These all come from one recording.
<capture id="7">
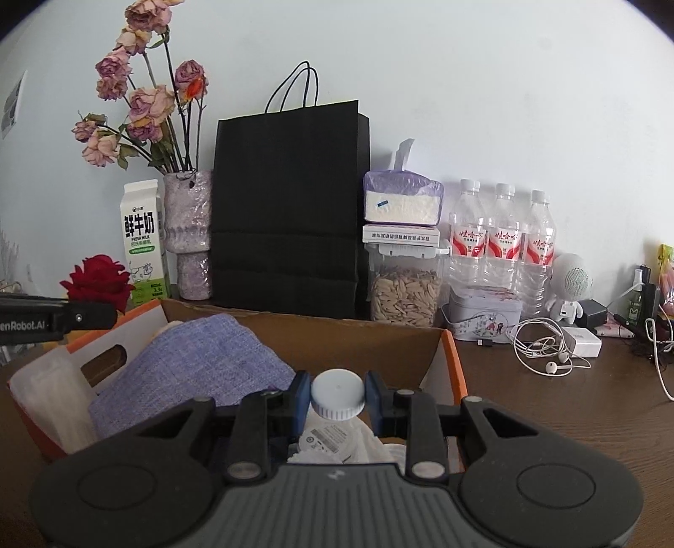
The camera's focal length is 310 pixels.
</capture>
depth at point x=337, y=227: 43 centimeters
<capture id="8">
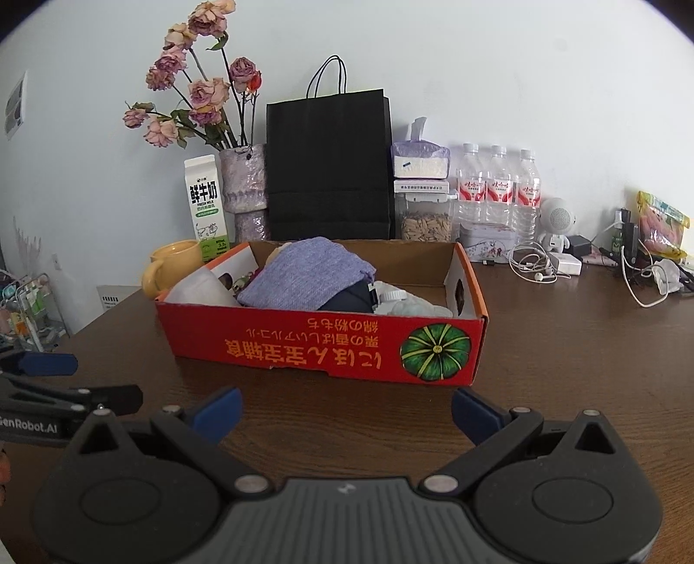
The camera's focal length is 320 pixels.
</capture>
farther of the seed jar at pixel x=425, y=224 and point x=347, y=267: the seed jar at pixel x=425, y=224
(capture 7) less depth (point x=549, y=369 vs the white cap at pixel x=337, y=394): the white cap at pixel x=337, y=394
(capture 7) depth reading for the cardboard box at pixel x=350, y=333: 29 centimeters
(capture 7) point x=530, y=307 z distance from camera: 45 centimeters
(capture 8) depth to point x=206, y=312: 29 centimeters
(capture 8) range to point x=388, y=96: 58 centimeters
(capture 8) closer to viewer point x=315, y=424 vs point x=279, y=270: point x=315, y=424
